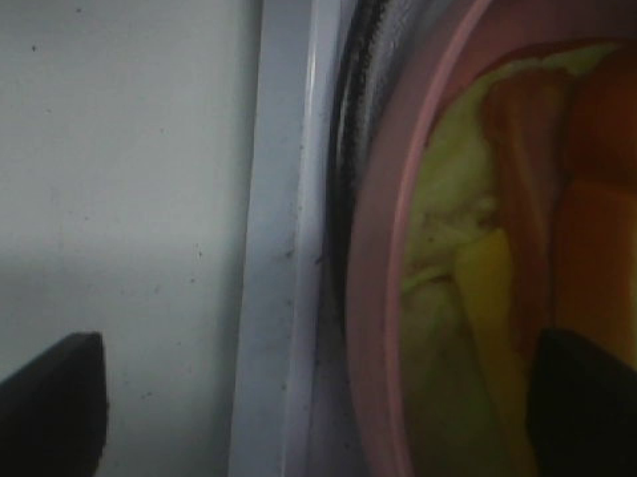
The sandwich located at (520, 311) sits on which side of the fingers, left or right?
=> right
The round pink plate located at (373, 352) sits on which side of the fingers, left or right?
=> right
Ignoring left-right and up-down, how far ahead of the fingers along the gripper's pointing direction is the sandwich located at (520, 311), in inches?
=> 1.5
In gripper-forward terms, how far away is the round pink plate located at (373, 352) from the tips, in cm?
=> 1.5
